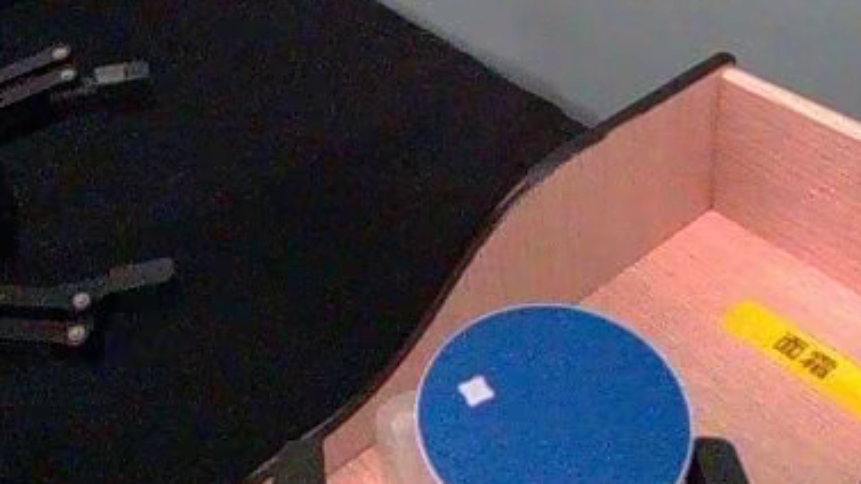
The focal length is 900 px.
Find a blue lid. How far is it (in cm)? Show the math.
Pixel: (553, 425)
Opposite edges: (416, 423), (690, 423)
Apparent size = 690 − 416 = 274 px
True size ≈ 4.6 cm
Distance = focal length × true size / apparent size = 900 × 4.6 / 274 = 15.1 cm
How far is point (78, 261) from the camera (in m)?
0.45
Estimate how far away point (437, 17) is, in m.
0.58
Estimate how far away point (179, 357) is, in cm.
39.1
